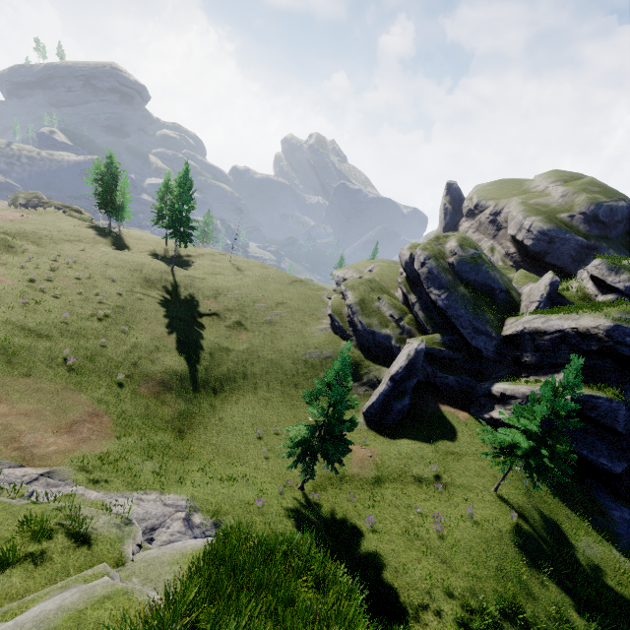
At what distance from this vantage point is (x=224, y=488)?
722 inches

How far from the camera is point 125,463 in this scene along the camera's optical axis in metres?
17.3

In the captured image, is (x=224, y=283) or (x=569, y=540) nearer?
(x=569, y=540)

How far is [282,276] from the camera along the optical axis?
5969 cm

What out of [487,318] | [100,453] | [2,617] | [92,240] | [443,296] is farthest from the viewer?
[92,240]

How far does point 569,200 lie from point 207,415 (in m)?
60.6

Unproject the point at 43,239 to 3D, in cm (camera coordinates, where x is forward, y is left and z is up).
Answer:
(4162, 3584, 995)

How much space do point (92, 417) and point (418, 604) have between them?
21.0 meters

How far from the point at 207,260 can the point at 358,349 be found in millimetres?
36070

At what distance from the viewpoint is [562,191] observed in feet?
171

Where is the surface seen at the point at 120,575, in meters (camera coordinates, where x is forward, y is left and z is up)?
(8.18, 5.05, -6.76)

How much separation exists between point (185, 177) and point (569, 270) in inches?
2180

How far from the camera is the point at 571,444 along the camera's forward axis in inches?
702

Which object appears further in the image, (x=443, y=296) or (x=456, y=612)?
(x=443, y=296)

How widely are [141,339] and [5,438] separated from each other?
15.3m

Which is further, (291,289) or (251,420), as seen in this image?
(291,289)

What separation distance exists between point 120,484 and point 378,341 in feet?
94.7

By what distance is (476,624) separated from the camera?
14031 mm

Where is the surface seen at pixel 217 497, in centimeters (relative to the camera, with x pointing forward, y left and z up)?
(1680, 522, -974)

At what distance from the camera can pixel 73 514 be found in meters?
9.51

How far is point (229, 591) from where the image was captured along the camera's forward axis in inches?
253

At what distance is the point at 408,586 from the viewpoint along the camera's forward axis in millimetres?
15898

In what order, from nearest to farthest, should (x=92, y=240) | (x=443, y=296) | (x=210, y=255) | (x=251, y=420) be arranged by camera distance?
1. (x=251, y=420)
2. (x=443, y=296)
3. (x=92, y=240)
4. (x=210, y=255)
